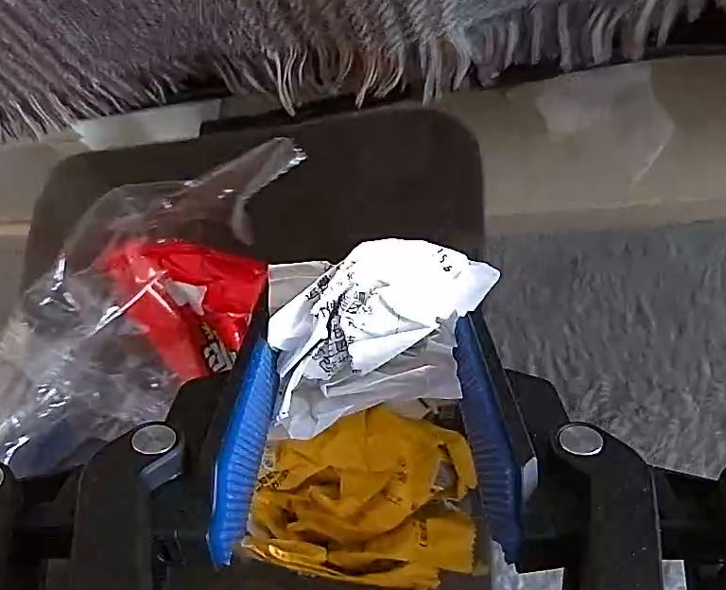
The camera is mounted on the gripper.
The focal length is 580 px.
Let me know the depth of the spot at pixel (574,467). Answer: approx. 7.4 centimetres
Is the spot at pixel (62,240) more distant from the camera than 50 centimetres? Reply YES or NO. Answer: NO
I need the actual distance from the spot at pixel (574,467) to the spot at pixel (704,509), not the on-screen one. Answer: approx. 2.2 centimetres
If I'm looking through this camera, how far away is the spot at pixel (411,442)? Answer: approx. 22.6 centimetres
How long would a straight line from the spot at pixel (656,84) to the spot at pixel (62,240) be? Answer: approx. 38.4 centimetres
Depth estimate for the spot at pixel (553,340), please. Answer: approx. 39.1 centimetres
What's the range from the camera to the spot at pixel (5,100)? Answer: approx. 19.4 centimetres
How far from the camera would you say the spot at pixel (656,84) is? Answer: approx. 35.6 centimetres
